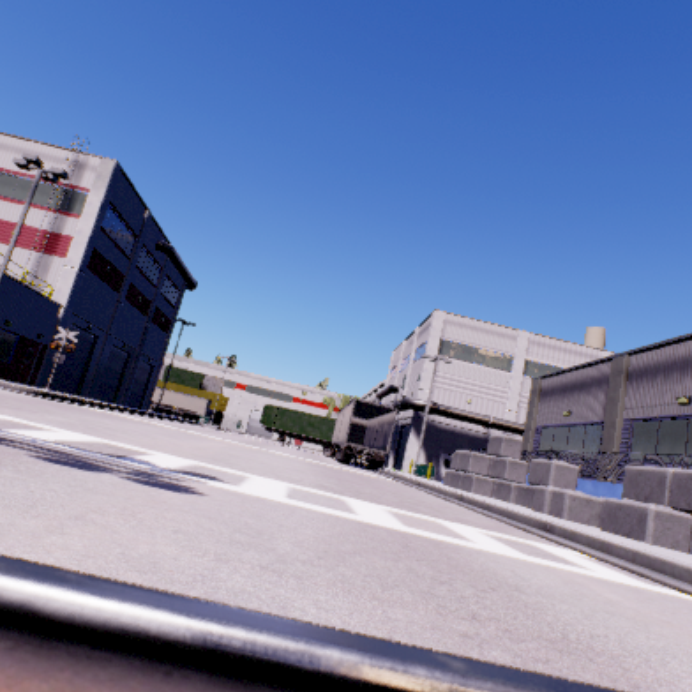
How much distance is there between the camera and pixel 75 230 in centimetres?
3464

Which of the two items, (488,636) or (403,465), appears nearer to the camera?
(488,636)

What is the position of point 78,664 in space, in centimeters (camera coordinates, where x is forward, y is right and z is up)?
(62, -29, -34)

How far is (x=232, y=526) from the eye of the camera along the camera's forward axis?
3770 millimetres

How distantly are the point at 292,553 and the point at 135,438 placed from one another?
325 inches

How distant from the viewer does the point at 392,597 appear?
2.88 meters

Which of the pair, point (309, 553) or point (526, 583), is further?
point (526, 583)

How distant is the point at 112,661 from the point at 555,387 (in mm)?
29455

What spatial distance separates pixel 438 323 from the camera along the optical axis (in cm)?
5208

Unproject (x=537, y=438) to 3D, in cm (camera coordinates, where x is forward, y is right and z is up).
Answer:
(2882, 957, -462)

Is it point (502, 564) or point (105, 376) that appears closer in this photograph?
point (502, 564)

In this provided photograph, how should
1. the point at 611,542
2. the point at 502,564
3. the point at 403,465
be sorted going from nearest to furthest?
the point at 502,564 < the point at 611,542 < the point at 403,465

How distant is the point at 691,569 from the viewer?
713 centimetres

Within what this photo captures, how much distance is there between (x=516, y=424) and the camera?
4977 centimetres

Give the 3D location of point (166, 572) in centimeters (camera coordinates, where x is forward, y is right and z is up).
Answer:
(233, -74, -92)

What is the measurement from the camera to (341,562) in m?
3.48

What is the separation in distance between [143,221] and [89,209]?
846 cm

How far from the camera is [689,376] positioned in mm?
18289

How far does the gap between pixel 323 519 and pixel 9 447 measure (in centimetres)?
291

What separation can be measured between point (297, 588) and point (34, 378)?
114ft

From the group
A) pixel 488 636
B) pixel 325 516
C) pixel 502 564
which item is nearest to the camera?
pixel 488 636

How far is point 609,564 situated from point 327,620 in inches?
286

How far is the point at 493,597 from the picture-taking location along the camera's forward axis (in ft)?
11.6
